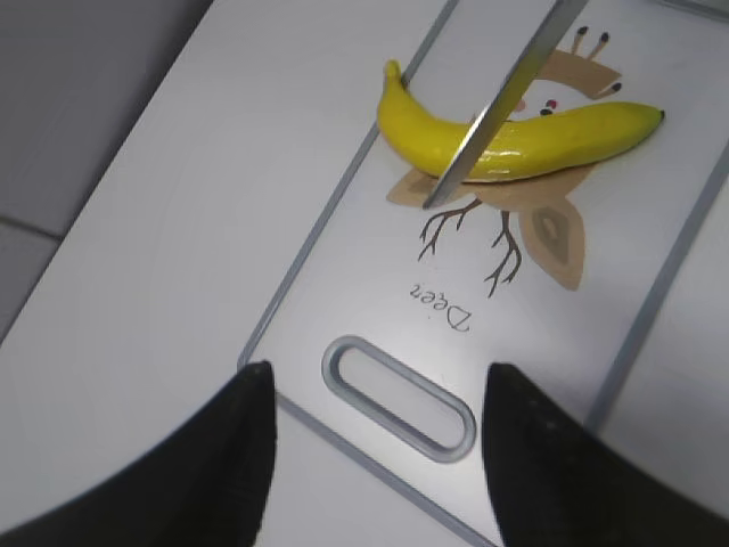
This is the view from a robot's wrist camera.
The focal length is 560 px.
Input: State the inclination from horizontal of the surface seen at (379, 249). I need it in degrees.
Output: 0°
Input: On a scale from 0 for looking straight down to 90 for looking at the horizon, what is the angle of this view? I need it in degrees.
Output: 22°
